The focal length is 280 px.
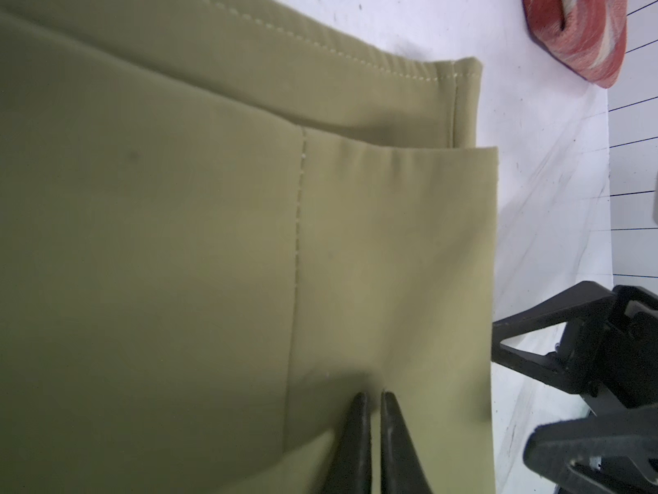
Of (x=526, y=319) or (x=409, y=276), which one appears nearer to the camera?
(x=409, y=276)

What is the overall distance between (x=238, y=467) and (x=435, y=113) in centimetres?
12.3

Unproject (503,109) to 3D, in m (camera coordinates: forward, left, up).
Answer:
(0.185, -0.127, 0.093)

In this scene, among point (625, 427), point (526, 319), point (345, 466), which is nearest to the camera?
point (345, 466)

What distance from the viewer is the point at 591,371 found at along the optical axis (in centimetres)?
14.6

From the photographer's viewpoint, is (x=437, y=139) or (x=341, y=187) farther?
(x=437, y=139)

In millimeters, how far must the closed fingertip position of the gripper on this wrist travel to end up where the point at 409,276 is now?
44

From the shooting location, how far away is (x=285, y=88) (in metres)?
0.076

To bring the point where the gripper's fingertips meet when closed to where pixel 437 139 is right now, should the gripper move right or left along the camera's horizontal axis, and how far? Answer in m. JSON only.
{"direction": "right", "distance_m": 0.029}

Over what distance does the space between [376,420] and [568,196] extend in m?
0.331

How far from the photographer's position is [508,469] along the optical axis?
188mm

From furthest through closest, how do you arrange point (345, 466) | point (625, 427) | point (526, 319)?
1. point (526, 319)
2. point (625, 427)
3. point (345, 466)

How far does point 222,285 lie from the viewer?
71mm

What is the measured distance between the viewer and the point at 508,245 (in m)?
0.191

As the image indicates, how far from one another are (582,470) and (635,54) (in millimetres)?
651

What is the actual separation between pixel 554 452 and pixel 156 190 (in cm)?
14.7

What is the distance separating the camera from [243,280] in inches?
2.88

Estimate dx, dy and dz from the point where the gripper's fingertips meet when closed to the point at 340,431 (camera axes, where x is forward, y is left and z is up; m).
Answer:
(-0.006, 0.009, -0.004)

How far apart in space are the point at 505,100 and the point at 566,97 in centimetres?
16.0

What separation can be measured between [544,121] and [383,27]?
217 mm

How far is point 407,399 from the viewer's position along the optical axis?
102mm

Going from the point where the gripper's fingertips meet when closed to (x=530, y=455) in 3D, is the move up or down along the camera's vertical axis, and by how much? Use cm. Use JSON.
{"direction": "down", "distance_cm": 2.3}

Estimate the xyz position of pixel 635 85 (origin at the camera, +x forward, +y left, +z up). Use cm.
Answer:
(40.8, -52.7, 26.2)

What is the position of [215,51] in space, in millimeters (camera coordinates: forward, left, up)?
(68, 25, 42)

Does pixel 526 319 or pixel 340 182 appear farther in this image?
pixel 526 319

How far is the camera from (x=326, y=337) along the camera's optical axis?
0.085 metres

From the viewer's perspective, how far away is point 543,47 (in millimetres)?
228
